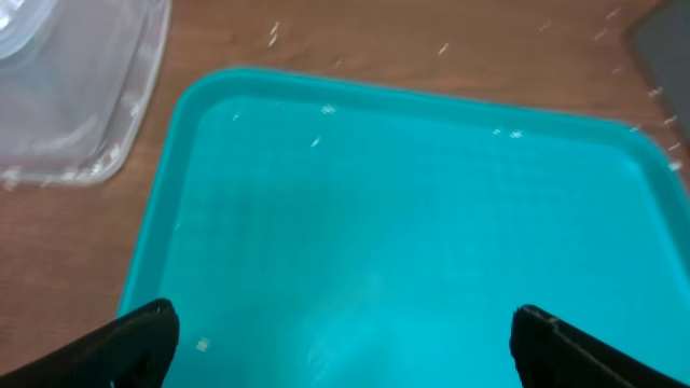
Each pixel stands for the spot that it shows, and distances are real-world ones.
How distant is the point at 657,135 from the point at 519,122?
16.6 centimetres

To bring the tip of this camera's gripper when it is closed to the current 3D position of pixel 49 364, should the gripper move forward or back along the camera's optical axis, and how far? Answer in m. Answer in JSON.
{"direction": "back", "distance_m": 0.036}

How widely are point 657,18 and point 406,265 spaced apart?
0.416 meters

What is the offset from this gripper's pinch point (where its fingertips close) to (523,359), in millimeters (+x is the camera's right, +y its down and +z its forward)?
(47, 9, -5)

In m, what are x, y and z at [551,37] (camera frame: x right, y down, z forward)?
(0.227, -0.177, 0.385)

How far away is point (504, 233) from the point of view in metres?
0.262

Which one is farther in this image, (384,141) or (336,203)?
(384,141)

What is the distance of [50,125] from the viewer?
0.194 meters

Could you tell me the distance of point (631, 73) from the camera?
38.4 centimetres

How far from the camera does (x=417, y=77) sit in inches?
12.52

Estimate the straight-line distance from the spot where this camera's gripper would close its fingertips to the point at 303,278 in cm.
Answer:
12.7

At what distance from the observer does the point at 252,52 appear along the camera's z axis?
0.964ft

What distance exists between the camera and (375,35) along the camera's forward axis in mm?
332

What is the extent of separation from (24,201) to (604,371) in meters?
0.283

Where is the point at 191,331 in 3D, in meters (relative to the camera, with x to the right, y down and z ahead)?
(-0.087, 0.075, 0.194)

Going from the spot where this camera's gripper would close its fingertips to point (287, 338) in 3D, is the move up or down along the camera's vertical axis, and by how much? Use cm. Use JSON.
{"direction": "down", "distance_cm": 4.9}

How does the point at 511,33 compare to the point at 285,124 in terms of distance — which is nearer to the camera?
the point at 285,124

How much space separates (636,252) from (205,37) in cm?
39.5

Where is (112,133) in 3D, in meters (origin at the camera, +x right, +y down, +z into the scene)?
(-0.158, -0.042, 0.234)

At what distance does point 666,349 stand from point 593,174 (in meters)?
0.142

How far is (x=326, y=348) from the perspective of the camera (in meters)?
0.203

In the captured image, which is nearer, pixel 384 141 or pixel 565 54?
pixel 384 141

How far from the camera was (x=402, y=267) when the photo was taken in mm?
234

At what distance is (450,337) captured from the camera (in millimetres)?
220

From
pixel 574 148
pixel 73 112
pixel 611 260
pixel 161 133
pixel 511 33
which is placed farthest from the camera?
pixel 511 33

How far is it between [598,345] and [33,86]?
23.2 centimetres

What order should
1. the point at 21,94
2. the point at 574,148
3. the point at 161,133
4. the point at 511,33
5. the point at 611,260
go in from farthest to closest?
the point at 511,33 → the point at 574,148 → the point at 611,260 → the point at 161,133 → the point at 21,94
